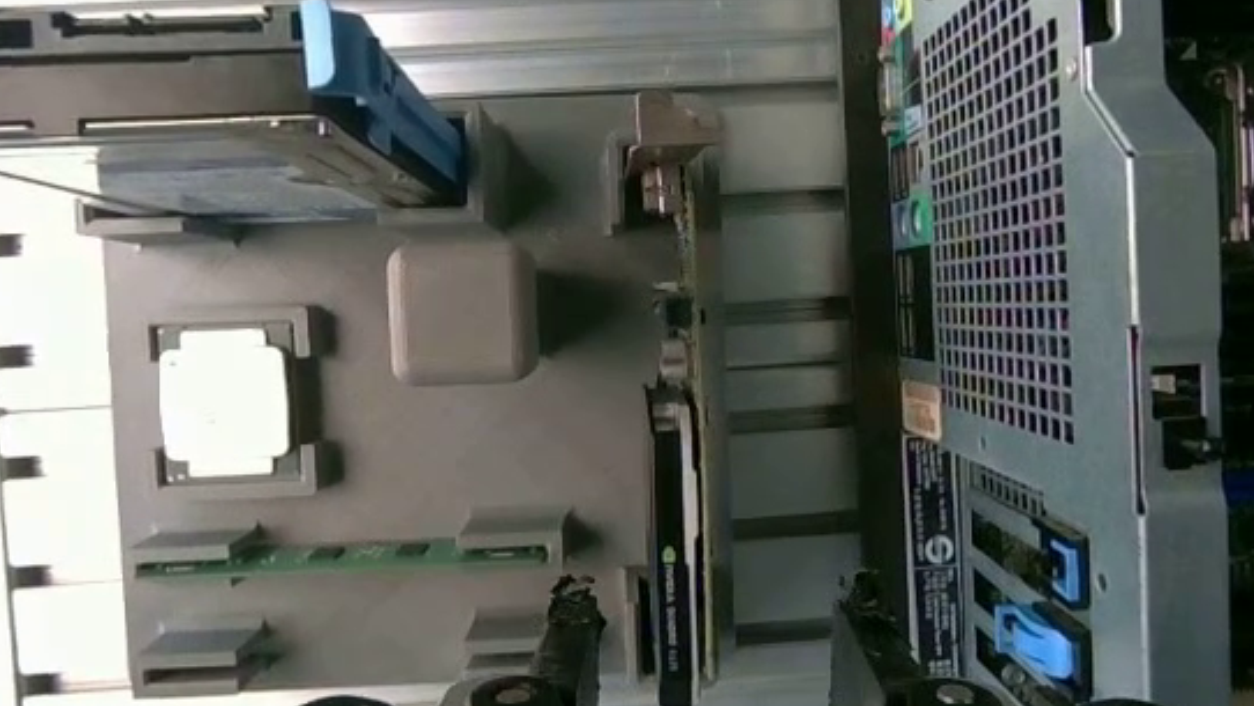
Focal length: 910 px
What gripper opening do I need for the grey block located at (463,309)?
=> 2.9 centimetres
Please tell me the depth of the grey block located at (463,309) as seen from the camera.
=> 18.5 centimetres
